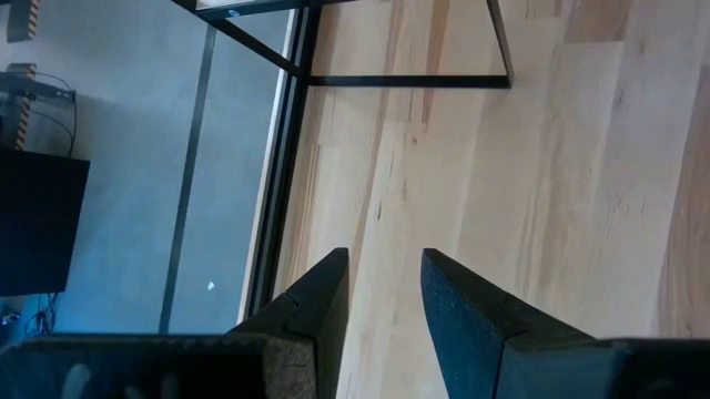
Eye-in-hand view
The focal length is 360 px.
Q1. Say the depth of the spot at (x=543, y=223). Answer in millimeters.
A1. 274 millimetres.

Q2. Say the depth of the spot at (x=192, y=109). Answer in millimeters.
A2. 1820 millimetres.

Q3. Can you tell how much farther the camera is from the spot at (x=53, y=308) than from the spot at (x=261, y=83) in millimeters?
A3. 767 millimetres.

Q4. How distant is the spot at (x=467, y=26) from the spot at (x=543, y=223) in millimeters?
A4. 180 millimetres.

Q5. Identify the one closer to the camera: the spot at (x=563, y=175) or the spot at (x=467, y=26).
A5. The spot at (x=563, y=175).

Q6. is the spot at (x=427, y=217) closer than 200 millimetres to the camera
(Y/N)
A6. N.

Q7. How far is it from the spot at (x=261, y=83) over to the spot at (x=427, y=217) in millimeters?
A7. 1474 millimetres.

